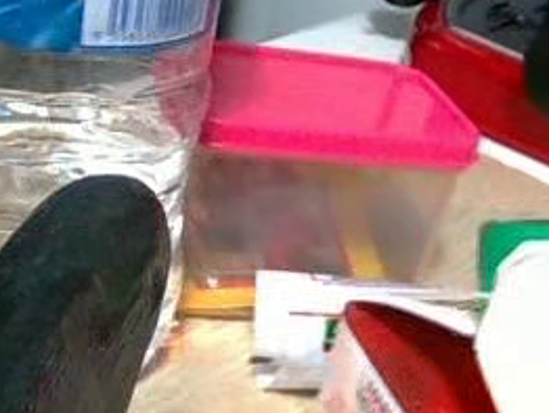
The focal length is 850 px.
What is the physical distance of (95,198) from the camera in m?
0.091

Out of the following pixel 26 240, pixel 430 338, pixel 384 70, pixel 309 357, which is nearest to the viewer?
pixel 26 240

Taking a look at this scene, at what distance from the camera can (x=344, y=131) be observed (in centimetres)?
22.4

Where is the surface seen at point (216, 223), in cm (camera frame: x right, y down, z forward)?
(-1.4, 0.4, 22.3)

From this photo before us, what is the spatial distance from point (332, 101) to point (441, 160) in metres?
0.036

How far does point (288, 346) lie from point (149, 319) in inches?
4.59

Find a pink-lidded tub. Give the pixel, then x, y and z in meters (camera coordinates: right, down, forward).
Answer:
(306, 175), at (0.009, -0.008, 0.220)

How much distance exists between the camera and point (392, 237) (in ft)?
0.791

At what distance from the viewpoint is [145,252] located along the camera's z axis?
0.092 meters

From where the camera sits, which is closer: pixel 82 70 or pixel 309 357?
pixel 82 70

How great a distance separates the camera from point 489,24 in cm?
43.4

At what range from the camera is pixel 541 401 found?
0.106 meters

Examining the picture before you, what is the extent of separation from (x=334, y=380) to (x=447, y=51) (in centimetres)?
29.6

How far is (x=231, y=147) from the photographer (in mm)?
210

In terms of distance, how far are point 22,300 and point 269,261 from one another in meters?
0.167

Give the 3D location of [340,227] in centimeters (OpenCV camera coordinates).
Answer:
(1.9, 0.6, 23.4)

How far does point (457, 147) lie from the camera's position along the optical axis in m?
0.229

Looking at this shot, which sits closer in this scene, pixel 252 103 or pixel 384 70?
pixel 252 103
